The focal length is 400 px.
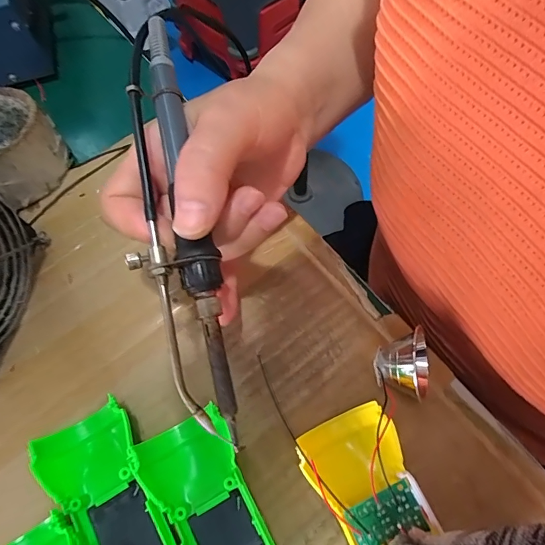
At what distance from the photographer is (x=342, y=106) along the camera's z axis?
0.972ft

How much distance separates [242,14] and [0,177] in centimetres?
104.0

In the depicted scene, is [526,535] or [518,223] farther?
[518,223]

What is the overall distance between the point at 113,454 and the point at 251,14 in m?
1.214

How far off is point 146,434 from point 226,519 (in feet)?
0.221

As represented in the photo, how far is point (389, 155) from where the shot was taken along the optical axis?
0.786 ft

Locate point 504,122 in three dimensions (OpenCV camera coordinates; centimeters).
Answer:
(10.8, -7.0, 18.6)

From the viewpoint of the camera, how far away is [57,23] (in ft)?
1.389

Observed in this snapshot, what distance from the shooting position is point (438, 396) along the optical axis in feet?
0.783

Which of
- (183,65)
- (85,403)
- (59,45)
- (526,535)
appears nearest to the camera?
(526,535)

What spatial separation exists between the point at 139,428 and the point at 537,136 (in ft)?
0.851

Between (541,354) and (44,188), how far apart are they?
1.134 feet

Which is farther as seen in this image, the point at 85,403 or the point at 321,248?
the point at 321,248

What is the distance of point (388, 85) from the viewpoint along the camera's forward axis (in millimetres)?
224

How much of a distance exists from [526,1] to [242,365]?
0.755 ft

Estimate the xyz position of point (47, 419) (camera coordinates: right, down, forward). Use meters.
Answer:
(-0.138, 0.090, 0.246)

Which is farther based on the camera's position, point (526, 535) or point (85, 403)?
point (85, 403)

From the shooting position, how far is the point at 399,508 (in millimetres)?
194

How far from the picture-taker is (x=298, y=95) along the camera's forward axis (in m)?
0.235

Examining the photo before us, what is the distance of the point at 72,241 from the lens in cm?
29.8

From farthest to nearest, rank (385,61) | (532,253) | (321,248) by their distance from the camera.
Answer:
(321,248)
(385,61)
(532,253)

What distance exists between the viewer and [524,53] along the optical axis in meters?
0.174

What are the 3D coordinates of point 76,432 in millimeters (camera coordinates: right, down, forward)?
(-115, 94, 234)
